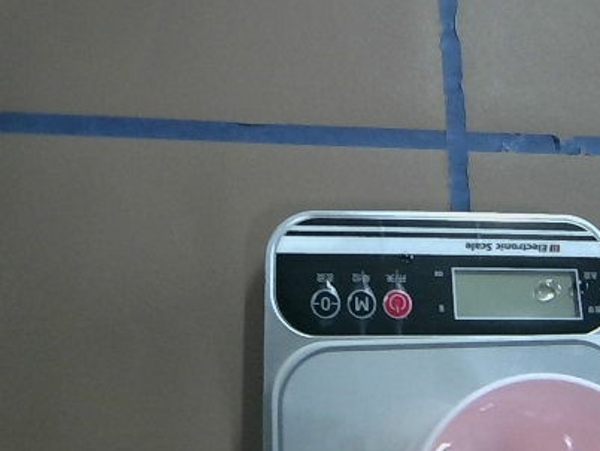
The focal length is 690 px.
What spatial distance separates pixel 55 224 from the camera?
0.30m

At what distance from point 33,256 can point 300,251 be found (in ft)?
0.37

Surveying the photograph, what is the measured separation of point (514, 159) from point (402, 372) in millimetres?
120

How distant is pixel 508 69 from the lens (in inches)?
13.01

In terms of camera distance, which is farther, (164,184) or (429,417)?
(164,184)

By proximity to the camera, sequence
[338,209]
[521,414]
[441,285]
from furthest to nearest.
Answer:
[338,209], [441,285], [521,414]

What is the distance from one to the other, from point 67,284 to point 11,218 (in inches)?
1.49

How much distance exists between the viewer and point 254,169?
0.31 m

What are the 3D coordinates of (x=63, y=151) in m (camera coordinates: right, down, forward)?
(-0.103, -0.033, 0.313)

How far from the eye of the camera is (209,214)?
1.010ft

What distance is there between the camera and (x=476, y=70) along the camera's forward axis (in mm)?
330

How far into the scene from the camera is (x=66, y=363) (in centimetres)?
29.1

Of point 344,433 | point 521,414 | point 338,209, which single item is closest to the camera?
point 521,414

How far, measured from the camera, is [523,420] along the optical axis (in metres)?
0.23

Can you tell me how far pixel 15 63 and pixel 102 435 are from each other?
168mm

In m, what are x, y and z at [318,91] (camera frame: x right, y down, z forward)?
(0.009, -0.063, 0.324)

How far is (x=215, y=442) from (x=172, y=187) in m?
0.11

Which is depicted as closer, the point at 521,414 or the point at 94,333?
the point at 521,414

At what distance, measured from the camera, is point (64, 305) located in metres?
0.30

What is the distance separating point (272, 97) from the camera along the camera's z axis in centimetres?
32.3

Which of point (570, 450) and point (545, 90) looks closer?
point (570, 450)

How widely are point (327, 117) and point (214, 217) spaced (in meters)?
0.07

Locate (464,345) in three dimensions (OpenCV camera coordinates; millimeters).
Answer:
(64, 47, 267)
